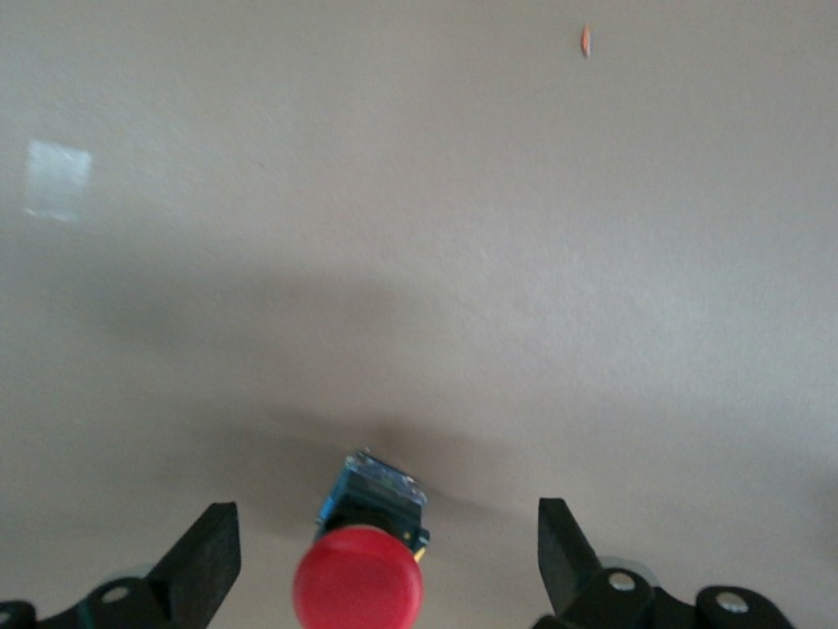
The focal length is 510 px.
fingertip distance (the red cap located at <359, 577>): 22 millimeters
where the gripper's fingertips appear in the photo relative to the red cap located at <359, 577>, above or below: above
